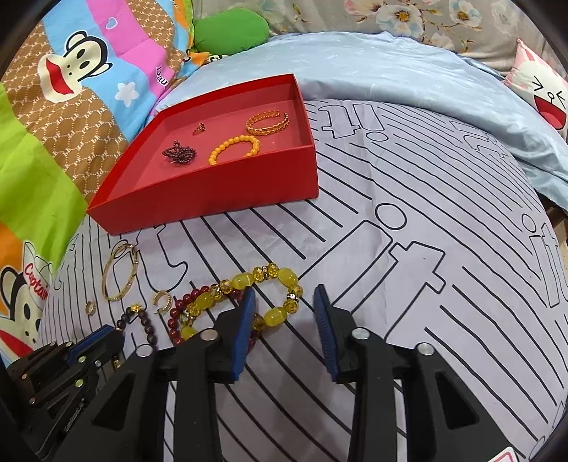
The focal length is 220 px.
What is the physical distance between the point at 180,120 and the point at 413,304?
0.417 meters

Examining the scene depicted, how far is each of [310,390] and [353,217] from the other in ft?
0.404

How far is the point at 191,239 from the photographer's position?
0.573 ft

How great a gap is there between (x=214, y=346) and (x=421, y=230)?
15.5cm

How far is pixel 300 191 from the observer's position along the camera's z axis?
167 millimetres

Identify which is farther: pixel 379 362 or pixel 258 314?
pixel 258 314

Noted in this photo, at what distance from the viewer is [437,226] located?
0.142 meters

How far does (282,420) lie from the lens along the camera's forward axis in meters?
0.094

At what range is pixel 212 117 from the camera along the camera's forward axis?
32.1 centimetres

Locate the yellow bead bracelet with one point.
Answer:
[241, 281]

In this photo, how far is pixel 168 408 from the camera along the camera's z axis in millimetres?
102

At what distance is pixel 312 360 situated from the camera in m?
0.112

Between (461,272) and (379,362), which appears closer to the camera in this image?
(379,362)

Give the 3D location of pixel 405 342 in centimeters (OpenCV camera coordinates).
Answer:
(7.1, 6.1, 10.5)

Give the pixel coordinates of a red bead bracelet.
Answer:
(185,306)

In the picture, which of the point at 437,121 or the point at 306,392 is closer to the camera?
the point at 306,392

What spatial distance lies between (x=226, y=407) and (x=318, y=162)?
0.214 metres

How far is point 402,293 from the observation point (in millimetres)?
123

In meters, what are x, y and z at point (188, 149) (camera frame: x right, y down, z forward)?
(-0.123, -0.114, 0.246)
